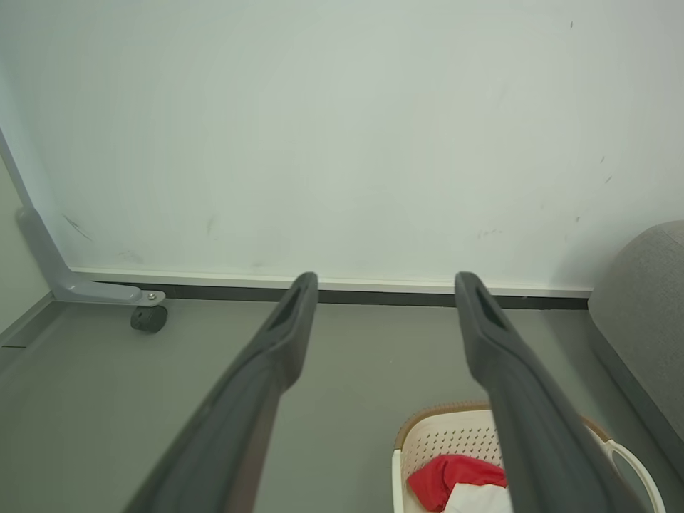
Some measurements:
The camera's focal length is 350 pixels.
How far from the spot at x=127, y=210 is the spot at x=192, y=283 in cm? 18.3
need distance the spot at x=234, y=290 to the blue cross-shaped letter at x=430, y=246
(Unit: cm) no blue cross-shaped letter visible
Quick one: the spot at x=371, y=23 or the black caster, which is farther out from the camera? black caster
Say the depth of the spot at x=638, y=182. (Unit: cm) 63.2
